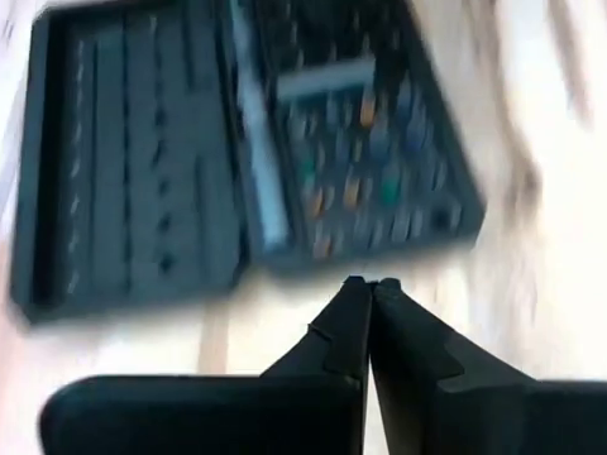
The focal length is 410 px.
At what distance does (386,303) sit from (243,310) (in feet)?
0.317

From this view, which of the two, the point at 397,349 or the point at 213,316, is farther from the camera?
the point at 213,316

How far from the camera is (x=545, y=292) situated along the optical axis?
153mm

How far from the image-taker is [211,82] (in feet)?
0.653

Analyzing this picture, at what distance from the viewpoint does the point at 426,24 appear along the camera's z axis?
0.204 m

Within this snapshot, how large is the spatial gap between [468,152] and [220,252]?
0.116 meters

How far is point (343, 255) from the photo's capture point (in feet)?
0.514

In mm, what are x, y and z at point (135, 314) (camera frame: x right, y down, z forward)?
(-68, 35, 169)

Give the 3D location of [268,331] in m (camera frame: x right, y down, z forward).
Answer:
(-0.014, 0.042, 0.166)

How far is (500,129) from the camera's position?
0.587 feet

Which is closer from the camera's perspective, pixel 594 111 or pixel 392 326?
pixel 392 326

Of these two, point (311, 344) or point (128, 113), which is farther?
point (128, 113)

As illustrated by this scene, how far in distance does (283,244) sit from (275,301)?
26 millimetres

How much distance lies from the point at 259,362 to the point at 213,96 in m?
0.123

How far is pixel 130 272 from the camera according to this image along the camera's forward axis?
17.1cm

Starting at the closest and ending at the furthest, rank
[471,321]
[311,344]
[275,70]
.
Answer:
[311,344]
[471,321]
[275,70]

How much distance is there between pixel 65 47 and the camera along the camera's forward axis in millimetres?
223

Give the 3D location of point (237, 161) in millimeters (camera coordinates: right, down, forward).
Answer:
(-29, -29, 181)

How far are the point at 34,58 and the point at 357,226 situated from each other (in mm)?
189

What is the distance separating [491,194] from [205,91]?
0.456 feet

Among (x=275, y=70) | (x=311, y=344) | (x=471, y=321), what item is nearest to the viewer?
(x=311, y=344)

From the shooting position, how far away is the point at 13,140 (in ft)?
0.725

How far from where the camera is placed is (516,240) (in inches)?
6.35
